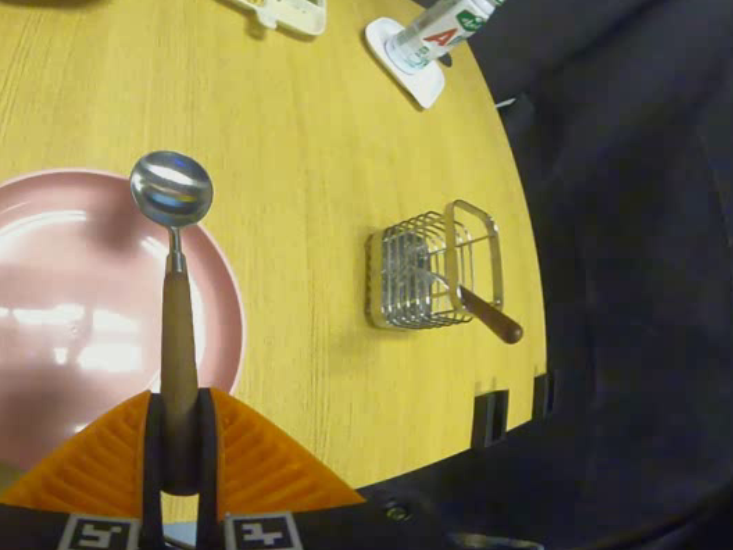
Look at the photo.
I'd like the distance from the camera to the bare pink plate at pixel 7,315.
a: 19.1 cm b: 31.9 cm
a: 19.1 cm
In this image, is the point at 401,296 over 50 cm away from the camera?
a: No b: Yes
a: No
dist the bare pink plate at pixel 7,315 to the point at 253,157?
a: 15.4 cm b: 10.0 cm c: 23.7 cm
c: 23.7 cm
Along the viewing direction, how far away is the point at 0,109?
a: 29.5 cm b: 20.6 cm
b: 20.6 cm
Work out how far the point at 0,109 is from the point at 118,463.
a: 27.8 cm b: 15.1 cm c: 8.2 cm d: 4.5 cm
a: 27.8 cm
